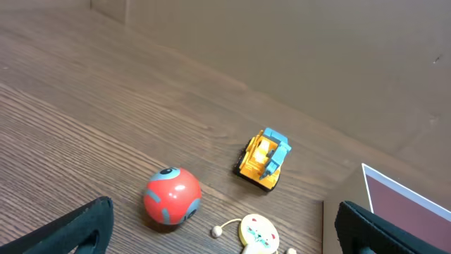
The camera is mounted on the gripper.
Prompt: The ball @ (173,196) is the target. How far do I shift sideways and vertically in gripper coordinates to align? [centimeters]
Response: left by 5.3 centimeters and down by 8.5 centimeters

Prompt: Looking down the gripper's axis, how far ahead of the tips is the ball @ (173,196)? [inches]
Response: 3.9 inches

